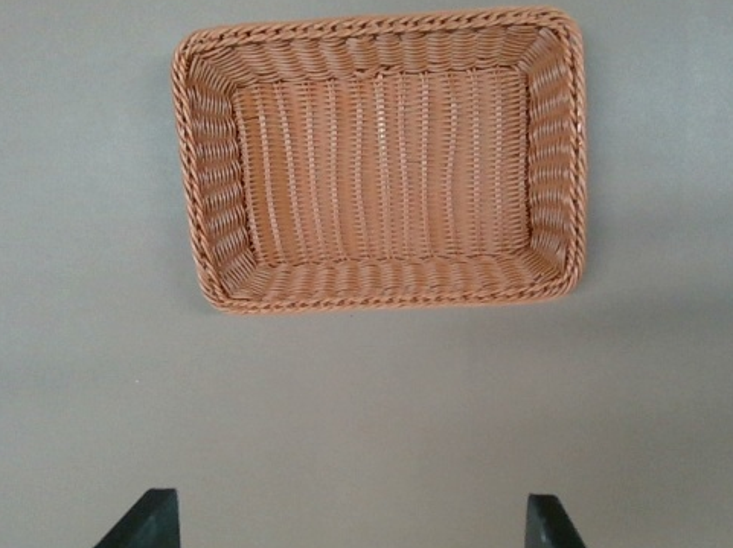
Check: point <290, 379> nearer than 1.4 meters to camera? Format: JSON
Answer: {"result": true}
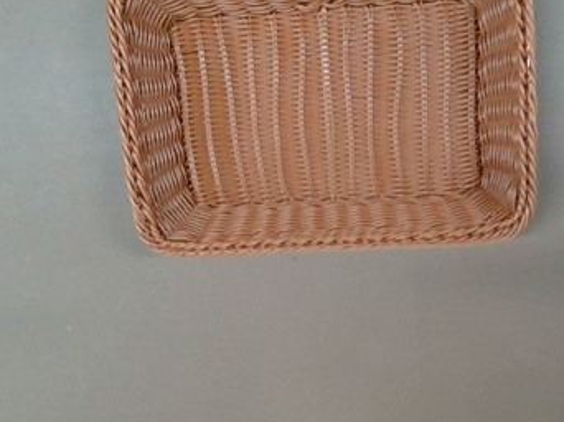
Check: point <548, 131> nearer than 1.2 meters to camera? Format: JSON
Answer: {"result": true}
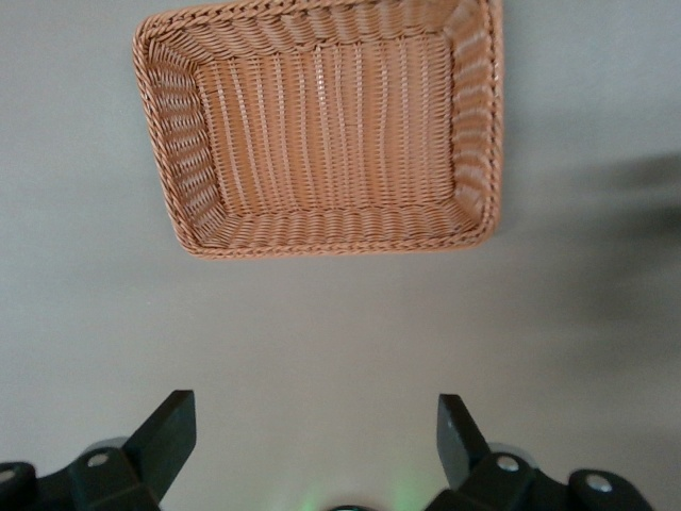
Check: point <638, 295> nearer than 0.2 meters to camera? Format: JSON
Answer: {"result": false}
